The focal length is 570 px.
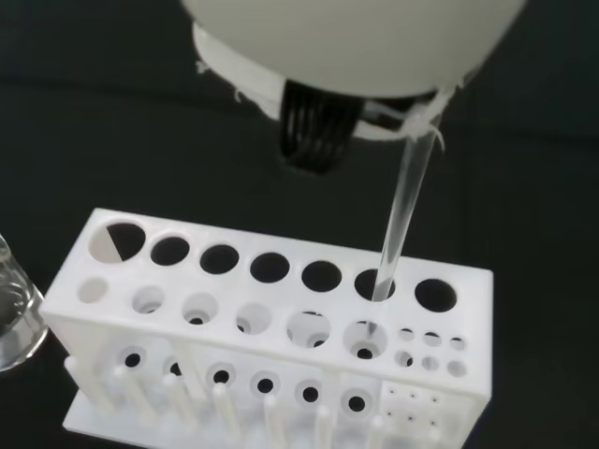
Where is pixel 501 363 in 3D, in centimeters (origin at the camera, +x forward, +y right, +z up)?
(37.1, 12.8, -8.9)

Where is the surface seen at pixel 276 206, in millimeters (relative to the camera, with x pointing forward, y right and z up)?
(456, -20, 15)

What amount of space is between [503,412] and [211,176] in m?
0.281

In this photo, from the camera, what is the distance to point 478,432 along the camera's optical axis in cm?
34.4

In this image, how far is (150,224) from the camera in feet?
1.089

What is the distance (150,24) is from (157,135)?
174mm

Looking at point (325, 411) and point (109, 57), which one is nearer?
point (325, 411)

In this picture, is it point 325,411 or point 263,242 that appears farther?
point 263,242

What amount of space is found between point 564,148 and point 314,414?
1.032ft

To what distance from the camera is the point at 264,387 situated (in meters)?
0.363

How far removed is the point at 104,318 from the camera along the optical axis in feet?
0.970

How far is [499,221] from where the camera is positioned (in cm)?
44.2

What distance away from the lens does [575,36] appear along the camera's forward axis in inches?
23.17

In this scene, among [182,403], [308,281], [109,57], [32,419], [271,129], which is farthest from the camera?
[109,57]

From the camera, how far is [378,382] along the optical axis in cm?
35.9

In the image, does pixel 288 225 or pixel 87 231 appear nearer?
pixel 87 231

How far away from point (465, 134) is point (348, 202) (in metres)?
0.131

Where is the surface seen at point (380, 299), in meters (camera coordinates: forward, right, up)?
(0.299, 0.041, -0.039)

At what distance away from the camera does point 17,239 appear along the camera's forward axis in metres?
0.439

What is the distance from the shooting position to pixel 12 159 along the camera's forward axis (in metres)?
0.492

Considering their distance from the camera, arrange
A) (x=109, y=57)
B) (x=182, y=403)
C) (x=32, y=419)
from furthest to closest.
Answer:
(x=109, y=57), (x=32, y=419), (x=182, y=403)

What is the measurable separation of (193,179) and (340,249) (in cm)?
19.8

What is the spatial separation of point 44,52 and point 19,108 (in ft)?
0.276
